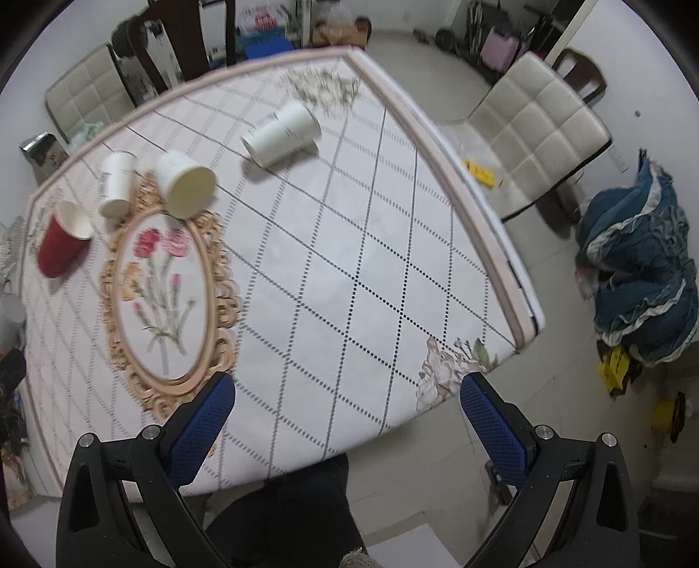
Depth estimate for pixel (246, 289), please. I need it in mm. 288 mm
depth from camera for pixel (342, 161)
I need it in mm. 339 mm
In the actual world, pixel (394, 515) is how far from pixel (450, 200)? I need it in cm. 119.7 cm
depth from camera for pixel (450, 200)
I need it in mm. 346 mm
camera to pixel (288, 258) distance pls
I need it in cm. 30.1 cm
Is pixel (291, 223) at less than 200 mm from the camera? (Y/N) N
